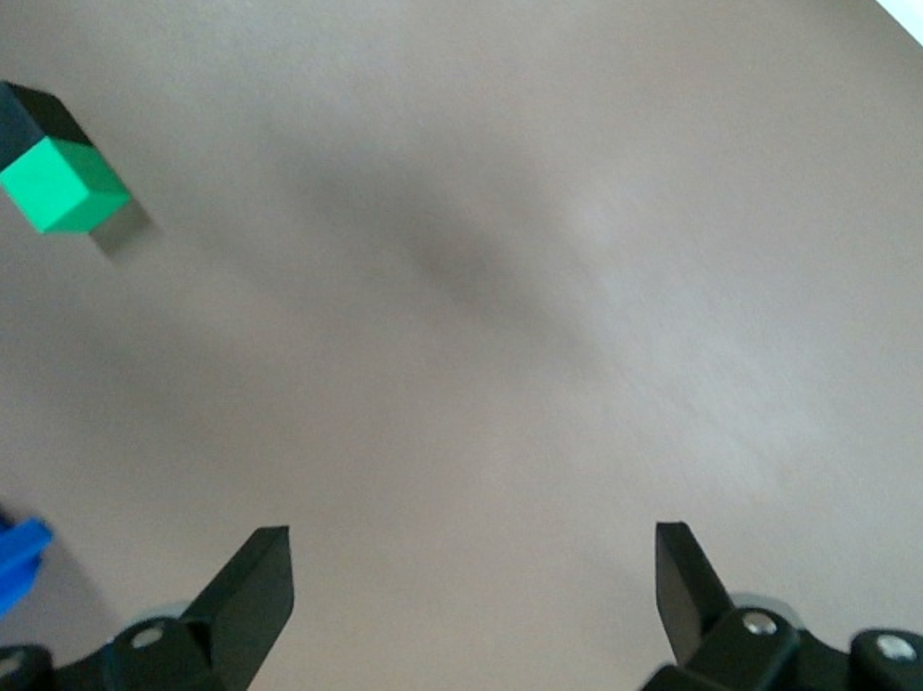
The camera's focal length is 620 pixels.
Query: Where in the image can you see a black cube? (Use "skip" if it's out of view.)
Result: (31, 120)
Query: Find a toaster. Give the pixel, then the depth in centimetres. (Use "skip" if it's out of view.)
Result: skip
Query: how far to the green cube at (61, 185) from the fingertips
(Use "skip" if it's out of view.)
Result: 29.2cm
